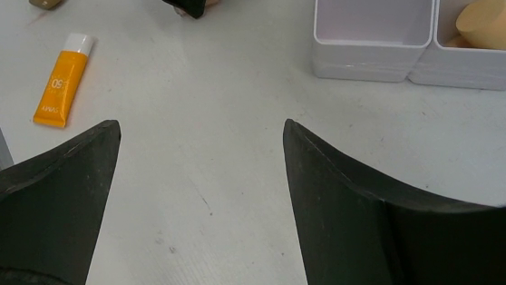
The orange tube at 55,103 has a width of 3 centimetres.
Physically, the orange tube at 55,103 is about 11 centimetres in length.
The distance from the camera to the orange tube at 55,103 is 40 centimetres.
